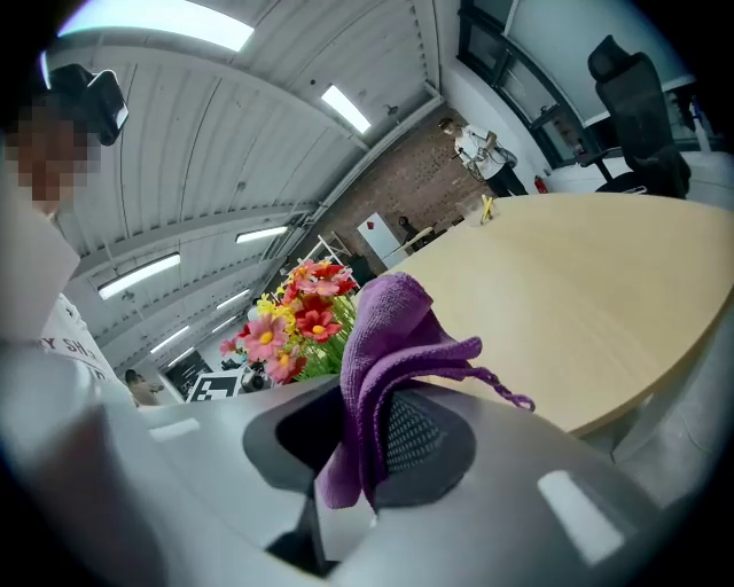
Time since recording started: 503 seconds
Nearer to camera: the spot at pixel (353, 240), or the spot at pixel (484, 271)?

The spot at pixel (484, 271) is the nearer one.

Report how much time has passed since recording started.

503 seconds have passed since recording started.

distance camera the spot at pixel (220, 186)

About 71.4 in from the camera.

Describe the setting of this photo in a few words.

An indoor office or workshop space

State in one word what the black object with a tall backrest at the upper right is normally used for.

Sitting

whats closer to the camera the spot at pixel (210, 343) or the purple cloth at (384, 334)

The closer one is the purple cloth at (384, 334).

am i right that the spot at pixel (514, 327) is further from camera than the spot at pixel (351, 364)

Yes.

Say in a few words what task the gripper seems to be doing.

Holding a purple cloth

